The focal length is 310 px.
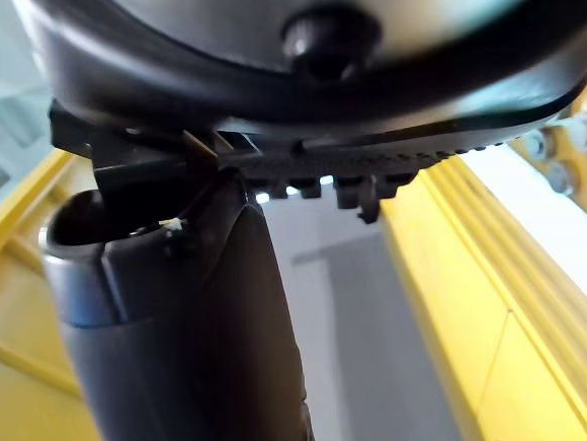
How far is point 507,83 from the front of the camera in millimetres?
60

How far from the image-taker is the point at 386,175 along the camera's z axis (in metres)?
0.09

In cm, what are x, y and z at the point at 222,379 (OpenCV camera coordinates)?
(-1.4, 3.1, 6.0)

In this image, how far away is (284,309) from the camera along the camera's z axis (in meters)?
0.09

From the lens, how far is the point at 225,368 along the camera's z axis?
6.1 centimetres

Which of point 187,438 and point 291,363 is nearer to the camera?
point 187,438

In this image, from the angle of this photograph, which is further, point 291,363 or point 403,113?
point 291,363

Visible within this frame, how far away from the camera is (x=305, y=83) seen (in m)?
0.06

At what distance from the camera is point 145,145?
0.07 meters

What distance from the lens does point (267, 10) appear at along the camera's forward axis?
48 millimetres

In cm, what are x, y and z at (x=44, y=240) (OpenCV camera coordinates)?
(-4.6, 0.4, 5.7)

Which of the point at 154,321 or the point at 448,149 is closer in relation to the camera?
the point at 154,321

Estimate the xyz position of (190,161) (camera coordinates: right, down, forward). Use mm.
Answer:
(-22, -12, 65)

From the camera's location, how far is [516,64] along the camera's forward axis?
2.24 inches

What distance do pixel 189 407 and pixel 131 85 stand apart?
2.41 inches

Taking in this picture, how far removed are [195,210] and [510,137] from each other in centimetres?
7.7

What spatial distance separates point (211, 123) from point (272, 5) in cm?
2.4

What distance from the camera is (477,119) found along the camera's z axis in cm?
6.8

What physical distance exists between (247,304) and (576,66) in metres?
0.09

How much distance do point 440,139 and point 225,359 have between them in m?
0.07

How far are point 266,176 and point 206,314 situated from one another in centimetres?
4.0
